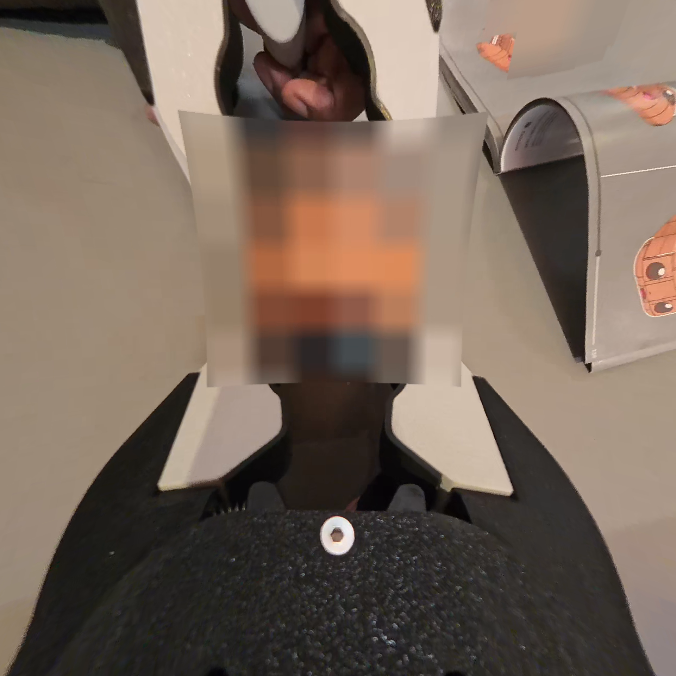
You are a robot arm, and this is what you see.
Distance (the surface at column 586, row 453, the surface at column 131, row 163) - 302 millimeters.
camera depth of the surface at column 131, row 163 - 171 millimeters.
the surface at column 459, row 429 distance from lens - 75 millimeters.
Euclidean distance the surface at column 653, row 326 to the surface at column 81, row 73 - 381 millimeters.
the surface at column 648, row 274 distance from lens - 148 millimeters.
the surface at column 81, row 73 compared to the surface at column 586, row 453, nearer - The surface at column 586, row 453.
